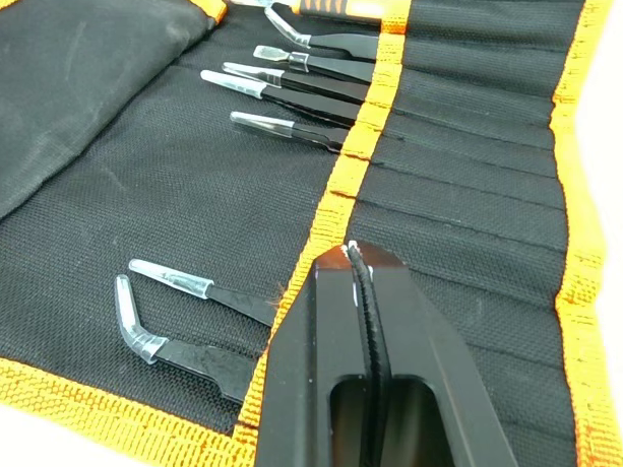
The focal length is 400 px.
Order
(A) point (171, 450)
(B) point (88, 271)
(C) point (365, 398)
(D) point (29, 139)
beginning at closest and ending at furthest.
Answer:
(C) point (365, 398)
(A) point (171, 450)
(B) point (88, 271)
(D) point (29, 139)

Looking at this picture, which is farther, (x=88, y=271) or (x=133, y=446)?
(x=88, y=271)

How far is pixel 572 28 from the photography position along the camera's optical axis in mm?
143

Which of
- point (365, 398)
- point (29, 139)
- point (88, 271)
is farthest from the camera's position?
point (29, 139)

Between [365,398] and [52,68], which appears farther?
[52,68]

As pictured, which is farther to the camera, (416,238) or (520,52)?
(520,52)

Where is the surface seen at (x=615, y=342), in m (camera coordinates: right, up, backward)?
(0.074, -0.027, -0.096)

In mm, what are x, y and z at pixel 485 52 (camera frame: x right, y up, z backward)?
(65, 68, -147)

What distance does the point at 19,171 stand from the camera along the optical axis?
0.123 meters

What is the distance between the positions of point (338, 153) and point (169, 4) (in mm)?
104

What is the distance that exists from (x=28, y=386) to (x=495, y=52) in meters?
0.177

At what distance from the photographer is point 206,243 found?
0.373 ft

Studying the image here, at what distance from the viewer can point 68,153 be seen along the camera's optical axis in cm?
12.9

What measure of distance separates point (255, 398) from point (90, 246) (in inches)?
2.60

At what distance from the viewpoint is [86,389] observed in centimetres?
9.2

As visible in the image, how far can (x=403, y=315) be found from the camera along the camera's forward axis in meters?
0.068

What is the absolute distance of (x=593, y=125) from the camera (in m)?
0.136

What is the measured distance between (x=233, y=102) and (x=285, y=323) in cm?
10.4

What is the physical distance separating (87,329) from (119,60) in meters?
0.105

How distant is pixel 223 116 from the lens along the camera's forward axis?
0.467 ft

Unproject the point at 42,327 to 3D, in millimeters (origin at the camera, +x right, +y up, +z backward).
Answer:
(-67, -23, -99)

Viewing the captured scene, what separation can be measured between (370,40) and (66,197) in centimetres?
12.3

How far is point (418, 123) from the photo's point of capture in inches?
5.57
